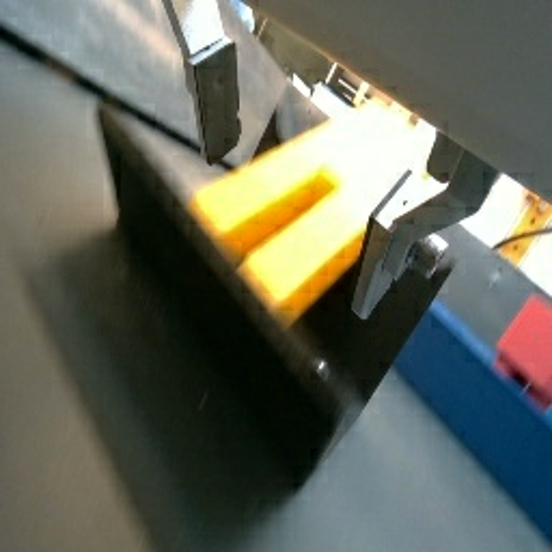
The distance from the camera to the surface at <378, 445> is 17 cm.
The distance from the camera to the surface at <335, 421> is 8 cm.
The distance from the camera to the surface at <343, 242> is 14 cm.
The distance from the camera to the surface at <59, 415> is 8 cm.
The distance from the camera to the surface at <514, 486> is 24 cm.
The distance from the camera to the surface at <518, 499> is 24 cm.
